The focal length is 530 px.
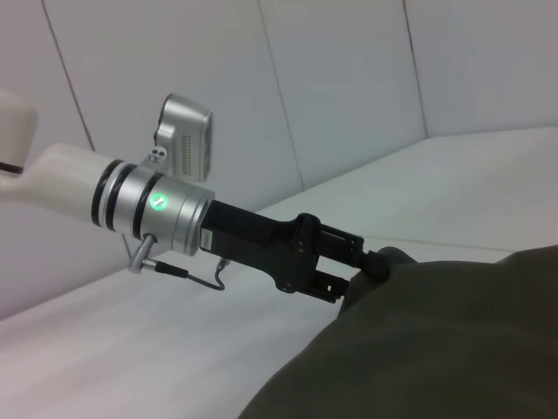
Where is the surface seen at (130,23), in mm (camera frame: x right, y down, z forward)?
(-247, -301, 857)

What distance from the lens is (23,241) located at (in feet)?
2.574

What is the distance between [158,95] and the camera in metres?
0.893

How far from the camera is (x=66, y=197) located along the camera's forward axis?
423 millimetres

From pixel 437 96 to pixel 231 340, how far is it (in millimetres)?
945

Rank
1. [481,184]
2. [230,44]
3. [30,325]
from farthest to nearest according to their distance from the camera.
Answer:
1. [230,44]
2. [481,184]
3. [30,325]

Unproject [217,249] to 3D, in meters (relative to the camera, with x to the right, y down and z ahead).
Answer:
(-0.056, 0.033, 0.446)

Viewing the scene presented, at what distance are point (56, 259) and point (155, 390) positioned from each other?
1.443 feet

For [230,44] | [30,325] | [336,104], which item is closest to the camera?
[30,325]

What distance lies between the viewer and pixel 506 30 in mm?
1079

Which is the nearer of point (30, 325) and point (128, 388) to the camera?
point (128, 388)

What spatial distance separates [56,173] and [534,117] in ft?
3.239

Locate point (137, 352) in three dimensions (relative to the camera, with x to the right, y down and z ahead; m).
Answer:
(-0.148, 0.143, 0.538)

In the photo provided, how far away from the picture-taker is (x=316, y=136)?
43.95 inches

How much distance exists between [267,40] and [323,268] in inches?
22.37

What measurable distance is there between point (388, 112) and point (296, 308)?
81.1cm

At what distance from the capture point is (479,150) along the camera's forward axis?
1.036 meters

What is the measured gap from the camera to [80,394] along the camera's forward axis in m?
0.482

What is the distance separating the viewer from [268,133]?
104.0 cm

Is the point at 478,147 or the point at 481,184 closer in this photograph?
the point at 481,184

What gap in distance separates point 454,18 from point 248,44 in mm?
477

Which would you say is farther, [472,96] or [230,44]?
[472,96]

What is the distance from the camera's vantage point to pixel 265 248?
43.4 centimetres
